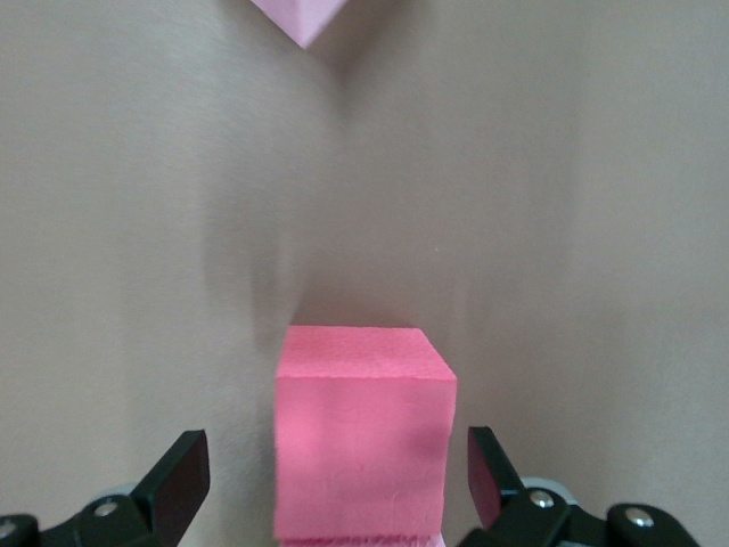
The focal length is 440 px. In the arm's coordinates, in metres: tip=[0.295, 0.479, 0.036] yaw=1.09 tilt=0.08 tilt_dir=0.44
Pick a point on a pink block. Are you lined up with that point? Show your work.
Pink block: pixel (366, 396)
Going straight down, the gripper lands at: (338, 435)
Offset right in the image ~ 0.009 m
Offset up in the image ~ 0.025 m
Image right, in the arm's axes = (cos(yaw), sin(yaw)) = (cos(1.09), sin(1.09)) = (0.462, 0.887)
Image up, in the arm's axes = (-sin(yaw), cos(yaw)) = (-0.887, 0.462)
Move = offset right * image right + offset up * image up = 0.009 * (0.462, 0.887) + 0.025 * (-0.887, 0.462) = (-0.018, 0.020) m
New position = tip + move = (0.295, 0.479) + (-0.018, 0.020) = (0.277, 0.499) m
Length of the move = sqrt((-0.018)**2 + 0.020**2) = 0.027 m
Lined up (within 0.02 m)? 0.027 >= 0.02, so no
